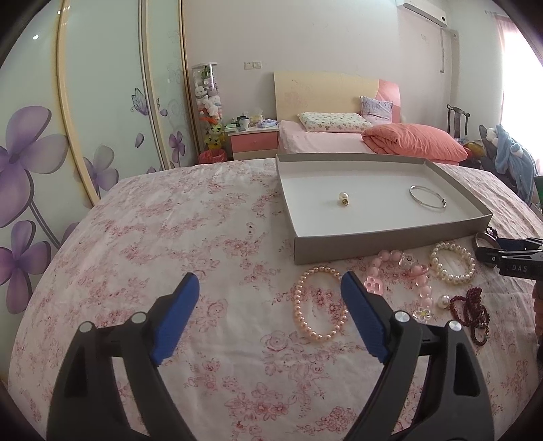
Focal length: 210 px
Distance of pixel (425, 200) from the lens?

267 millimetres

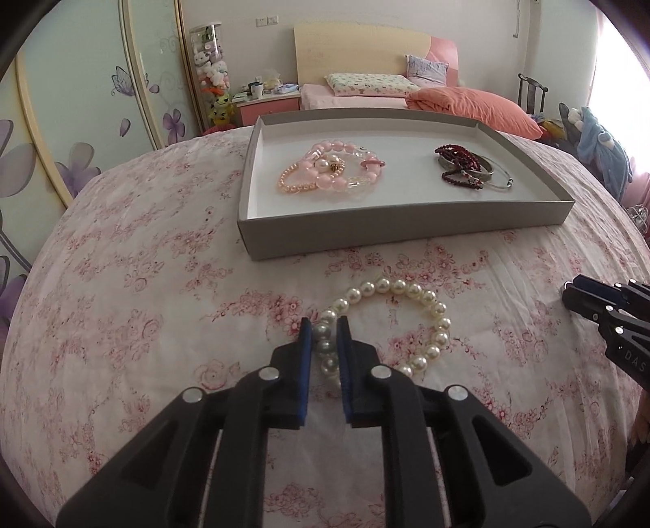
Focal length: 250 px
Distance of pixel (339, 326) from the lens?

113 millimetres

